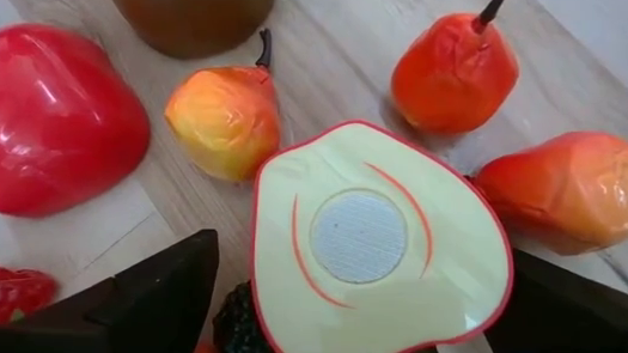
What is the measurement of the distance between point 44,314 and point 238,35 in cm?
9.2

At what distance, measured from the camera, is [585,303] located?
0.218ft

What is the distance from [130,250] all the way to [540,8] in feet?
0.475

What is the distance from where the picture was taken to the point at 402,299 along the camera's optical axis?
0.250ft

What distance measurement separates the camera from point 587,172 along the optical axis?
0.277ft

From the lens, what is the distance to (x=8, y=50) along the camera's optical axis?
0.344ft

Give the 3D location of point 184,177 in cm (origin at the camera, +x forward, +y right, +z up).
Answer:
(12.1, -4.1, 0.0)

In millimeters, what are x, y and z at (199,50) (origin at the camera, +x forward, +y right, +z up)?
(121, -36, 39)

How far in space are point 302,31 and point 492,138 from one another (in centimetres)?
6.6

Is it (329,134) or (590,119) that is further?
(590,119)

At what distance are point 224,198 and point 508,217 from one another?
0.079m

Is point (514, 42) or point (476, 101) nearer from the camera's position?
point (476, 101)

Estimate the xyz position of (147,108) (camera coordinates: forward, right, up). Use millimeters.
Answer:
(126, -55, 22)

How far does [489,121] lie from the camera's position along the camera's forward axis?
0.115m

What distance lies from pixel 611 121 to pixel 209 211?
12.0cm

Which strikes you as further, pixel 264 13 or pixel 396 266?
pixel 264 13

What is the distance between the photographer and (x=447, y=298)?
0.075 metres

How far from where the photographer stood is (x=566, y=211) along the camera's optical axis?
83 millimetres

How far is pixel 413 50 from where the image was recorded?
9.7cm

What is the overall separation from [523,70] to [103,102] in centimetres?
12.3

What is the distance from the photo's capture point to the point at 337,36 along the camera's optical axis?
0.402ft
